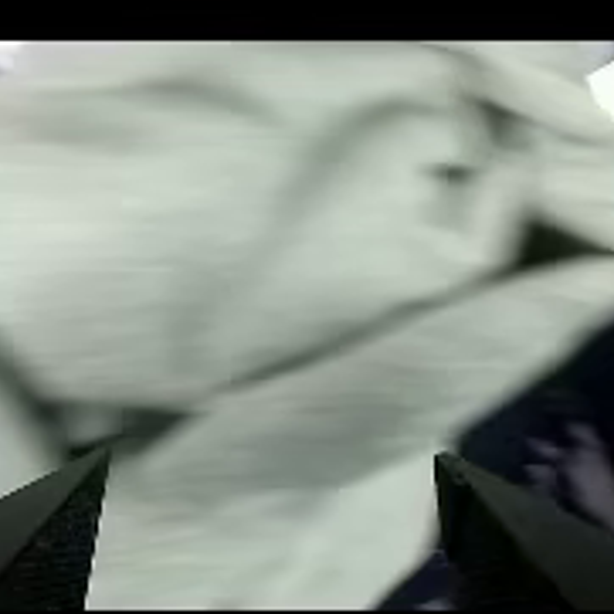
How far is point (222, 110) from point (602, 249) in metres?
0.207

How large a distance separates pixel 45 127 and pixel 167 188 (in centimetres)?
5.2

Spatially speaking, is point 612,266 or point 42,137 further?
point 612,266

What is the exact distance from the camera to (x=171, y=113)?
1.076ft

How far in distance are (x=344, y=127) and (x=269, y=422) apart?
13.2 centimetres

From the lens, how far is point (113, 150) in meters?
0.318

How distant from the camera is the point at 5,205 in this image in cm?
30.1

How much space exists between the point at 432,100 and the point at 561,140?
74 millimetres

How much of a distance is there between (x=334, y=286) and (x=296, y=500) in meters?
0.095

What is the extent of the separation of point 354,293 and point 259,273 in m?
0.046

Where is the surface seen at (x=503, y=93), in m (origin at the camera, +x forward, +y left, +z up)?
(0.394, -0.092, 0.101)

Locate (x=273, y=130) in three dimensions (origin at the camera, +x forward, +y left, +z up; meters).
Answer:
(0.346, 0.014, 0.074)

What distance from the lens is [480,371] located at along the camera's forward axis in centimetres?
39.1

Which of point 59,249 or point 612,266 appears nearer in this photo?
point 59,249

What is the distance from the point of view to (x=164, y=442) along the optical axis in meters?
0.327

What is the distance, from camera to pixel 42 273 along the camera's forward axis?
1.008 feet

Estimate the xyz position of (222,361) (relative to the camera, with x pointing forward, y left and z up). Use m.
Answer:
(0.337, 0.035, -0.023)

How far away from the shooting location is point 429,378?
379 mm

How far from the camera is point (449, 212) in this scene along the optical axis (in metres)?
0.382

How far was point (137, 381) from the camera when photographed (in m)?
0.323
